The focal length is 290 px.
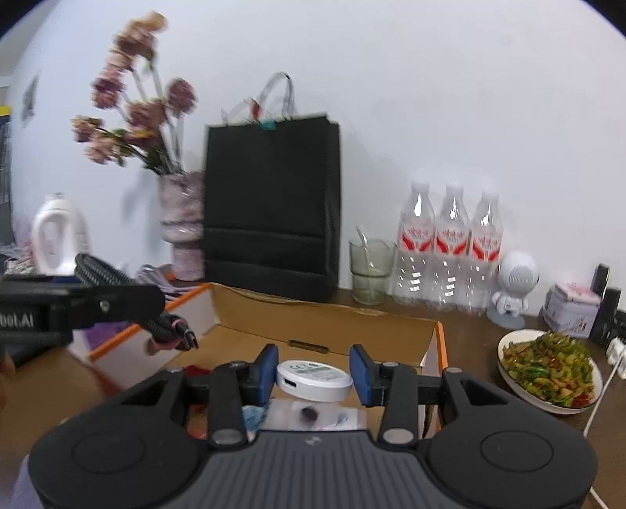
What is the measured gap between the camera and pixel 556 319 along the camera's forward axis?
1.355ft

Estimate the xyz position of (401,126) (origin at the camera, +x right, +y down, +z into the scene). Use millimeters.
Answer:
(160, -286, 462)

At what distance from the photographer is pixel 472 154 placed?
43.3 centimetres

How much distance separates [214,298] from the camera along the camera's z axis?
429 millimetres

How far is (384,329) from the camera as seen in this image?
0.352m

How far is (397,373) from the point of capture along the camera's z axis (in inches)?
3.54

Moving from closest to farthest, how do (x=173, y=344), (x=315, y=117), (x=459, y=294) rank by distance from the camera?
1. (x=173, y=344)
2. (x=315, y=117)
3. (x=459, y=294)

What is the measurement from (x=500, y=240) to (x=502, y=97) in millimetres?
273

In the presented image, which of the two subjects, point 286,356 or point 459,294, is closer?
point 286,356

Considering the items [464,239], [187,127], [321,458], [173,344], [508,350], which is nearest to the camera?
[321,458]

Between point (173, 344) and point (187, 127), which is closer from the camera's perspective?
point (173, 344)

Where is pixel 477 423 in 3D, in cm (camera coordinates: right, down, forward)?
(3.9, 3.3, 5.5)

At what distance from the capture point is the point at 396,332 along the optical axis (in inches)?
13.69

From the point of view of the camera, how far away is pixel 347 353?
15.01 inches

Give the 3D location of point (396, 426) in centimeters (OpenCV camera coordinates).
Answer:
(1.9, 3.4, 6.0)

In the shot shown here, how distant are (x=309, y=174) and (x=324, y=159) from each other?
3.7cm

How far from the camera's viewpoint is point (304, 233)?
47.9 centimetres

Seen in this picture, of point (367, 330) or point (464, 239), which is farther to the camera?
point (464, 239)

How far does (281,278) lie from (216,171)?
0.781ft

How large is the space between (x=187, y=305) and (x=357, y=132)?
423mm

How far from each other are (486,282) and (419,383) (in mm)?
470

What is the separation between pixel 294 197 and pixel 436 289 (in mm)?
306

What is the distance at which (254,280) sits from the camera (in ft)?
1.767
